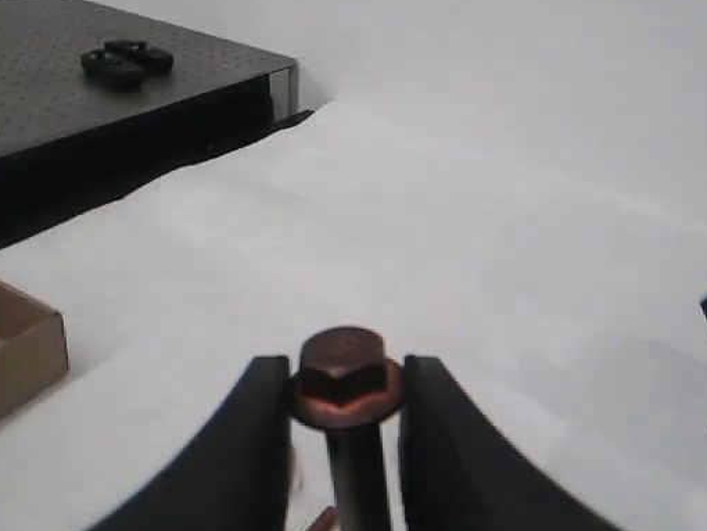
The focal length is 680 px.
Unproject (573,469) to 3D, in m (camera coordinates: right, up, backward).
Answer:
(0.133, -0.123, -0.430)

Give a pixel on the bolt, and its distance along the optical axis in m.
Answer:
(359, 498), 0.112 m

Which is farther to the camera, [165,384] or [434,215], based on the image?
[434,215]

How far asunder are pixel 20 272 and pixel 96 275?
0.07 m

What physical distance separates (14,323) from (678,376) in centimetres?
45.8

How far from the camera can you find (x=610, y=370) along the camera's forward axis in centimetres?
49.9

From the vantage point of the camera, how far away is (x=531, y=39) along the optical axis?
73.7cm

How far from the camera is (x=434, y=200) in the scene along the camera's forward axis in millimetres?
705

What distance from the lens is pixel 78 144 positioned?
0.70 m

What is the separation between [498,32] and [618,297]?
0.34m

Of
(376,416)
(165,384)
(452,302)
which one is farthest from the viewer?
(452,302)

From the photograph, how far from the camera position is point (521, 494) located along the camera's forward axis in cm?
7.7

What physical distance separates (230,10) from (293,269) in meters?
0.46

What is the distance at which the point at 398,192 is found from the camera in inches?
28.34

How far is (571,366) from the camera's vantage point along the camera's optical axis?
50.3 centimetres

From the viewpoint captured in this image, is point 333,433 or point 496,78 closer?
point 333,433

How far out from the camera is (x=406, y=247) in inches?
24.93

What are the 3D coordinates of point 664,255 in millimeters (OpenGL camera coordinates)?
(275, 9, -617)
